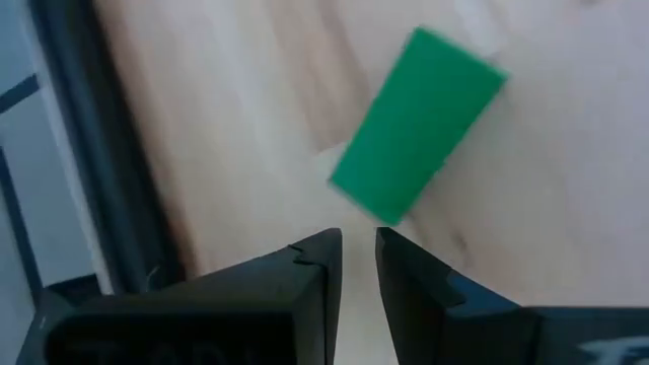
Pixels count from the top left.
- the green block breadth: 0.029 m
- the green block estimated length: 0.058 m
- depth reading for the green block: 0.103 m
